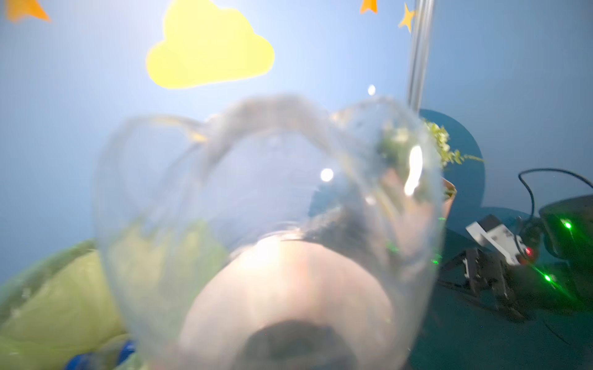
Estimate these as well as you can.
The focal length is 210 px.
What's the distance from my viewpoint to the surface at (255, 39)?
419 mm
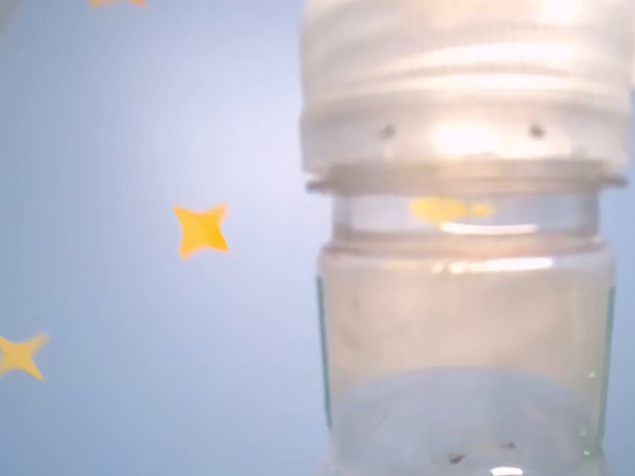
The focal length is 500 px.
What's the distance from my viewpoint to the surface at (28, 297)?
517 mm
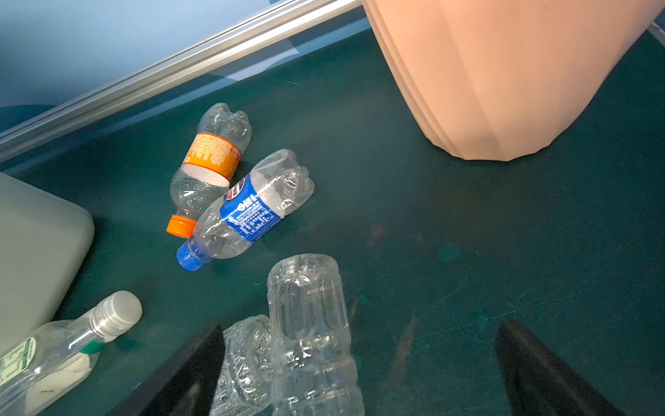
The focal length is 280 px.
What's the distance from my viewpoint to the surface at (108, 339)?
341 mm
